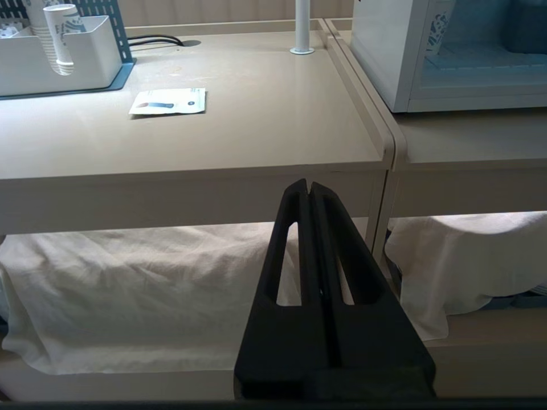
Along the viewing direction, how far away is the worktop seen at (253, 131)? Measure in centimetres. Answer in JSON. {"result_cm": 55.9}
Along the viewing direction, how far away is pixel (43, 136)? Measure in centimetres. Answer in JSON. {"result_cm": 57.3}
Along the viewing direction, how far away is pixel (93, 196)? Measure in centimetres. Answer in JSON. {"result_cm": 50.5}
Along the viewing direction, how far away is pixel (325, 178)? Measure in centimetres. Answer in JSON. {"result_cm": 49.7}
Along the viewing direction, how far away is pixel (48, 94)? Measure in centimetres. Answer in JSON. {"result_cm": 70.8}
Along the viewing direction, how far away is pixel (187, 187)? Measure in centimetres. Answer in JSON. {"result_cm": 50.2}
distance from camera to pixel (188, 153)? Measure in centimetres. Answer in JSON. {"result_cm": 51.6}
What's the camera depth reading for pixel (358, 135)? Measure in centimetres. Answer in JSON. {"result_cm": 53.8}
